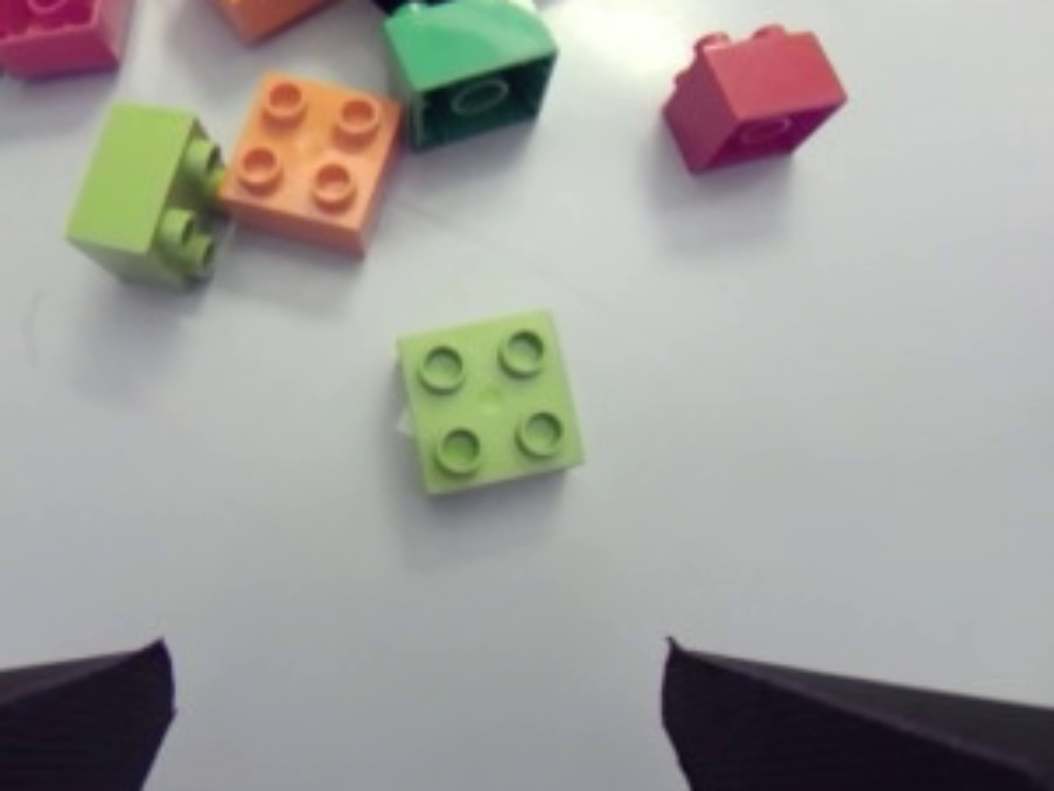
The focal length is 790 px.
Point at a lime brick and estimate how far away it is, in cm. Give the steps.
Position in the image: (484, 404)
Opposite edges: (404, 419), (568, 386)
Apparent size = sqrt((568 - 404)^2 + (419 - 386)^2) = 167 px
Actual size ≈ 3.3 cm
Depth = focal length * actual size / apparent size = 790 * 3.3 / 167 = 15.6 cm
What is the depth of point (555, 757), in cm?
16.9
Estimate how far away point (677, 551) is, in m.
0.171
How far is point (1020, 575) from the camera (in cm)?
17.0
